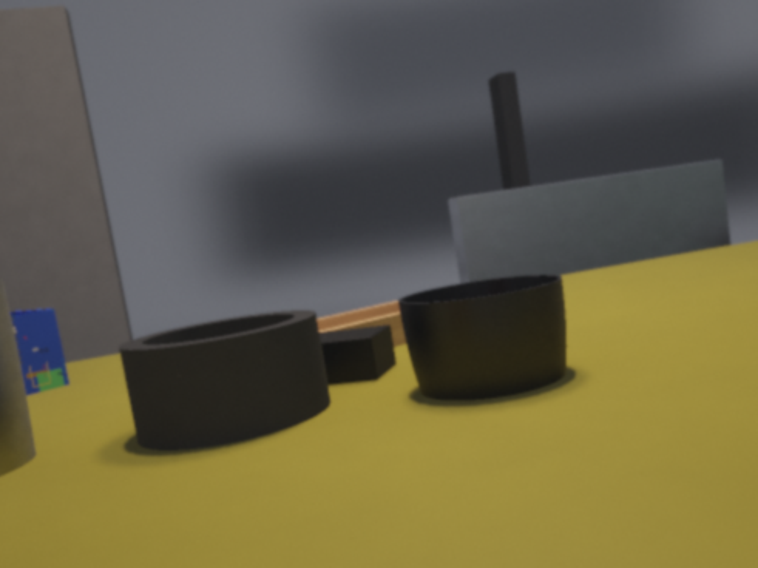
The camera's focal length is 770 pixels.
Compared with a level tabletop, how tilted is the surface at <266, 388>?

about 90 degrees

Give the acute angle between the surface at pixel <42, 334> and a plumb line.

about 0 degrees

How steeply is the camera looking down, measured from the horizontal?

about 4 degrees

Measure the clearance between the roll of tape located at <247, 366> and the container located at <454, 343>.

about 4.3 centimetres

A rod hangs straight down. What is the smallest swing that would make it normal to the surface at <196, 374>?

about 90 degrees

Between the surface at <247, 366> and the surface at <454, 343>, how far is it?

about 9.6 centimetres

